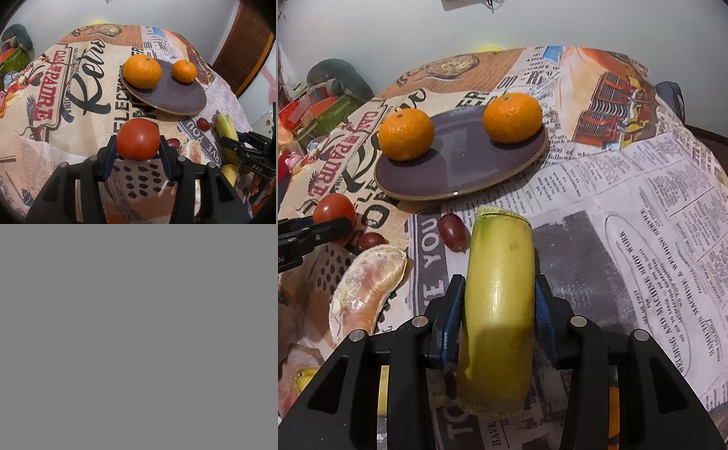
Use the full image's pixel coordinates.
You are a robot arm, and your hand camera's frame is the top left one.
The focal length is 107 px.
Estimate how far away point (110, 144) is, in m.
0.10
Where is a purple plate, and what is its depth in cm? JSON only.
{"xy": [172, 96], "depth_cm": 20.1}
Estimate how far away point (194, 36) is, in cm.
115.5
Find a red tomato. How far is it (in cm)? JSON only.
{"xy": [138, 138], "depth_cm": 9.4}
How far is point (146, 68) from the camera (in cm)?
15.6
